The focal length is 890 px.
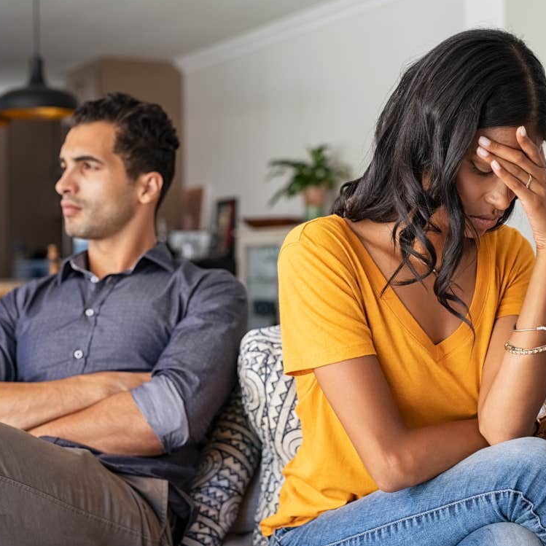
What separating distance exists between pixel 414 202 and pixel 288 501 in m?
0.53

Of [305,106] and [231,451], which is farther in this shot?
[305,106]

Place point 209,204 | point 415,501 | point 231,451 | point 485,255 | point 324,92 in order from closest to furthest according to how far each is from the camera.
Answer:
point 415,501 → point 485,255 → point 231,451 → point 324,92 → point 209,204

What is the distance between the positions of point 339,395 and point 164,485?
510 millimetres

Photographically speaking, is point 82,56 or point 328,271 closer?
point 328,271

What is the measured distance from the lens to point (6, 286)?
509cm

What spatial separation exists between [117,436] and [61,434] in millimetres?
110

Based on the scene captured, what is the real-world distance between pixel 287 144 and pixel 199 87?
1.40 meters

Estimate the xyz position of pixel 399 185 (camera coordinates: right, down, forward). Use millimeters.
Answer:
(192, -133, 1350)

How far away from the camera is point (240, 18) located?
19.8 feet

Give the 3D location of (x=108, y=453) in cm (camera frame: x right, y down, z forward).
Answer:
(-31, 34, 168)

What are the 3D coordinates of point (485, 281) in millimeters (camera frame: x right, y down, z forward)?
(353, 13, 1476)

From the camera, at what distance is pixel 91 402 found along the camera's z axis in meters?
1.72

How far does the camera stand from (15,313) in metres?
2.00

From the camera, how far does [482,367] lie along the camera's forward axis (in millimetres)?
1408

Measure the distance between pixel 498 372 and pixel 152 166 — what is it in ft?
3.57

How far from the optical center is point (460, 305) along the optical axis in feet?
4.73

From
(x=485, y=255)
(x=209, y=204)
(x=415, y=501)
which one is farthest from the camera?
(x=209, y=204)

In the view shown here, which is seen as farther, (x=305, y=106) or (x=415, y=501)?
(x=305, y=106)

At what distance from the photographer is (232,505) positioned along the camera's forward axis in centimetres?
175

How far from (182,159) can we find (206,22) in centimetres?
170

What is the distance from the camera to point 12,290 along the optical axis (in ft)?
6.70

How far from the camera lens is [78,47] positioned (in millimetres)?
6961
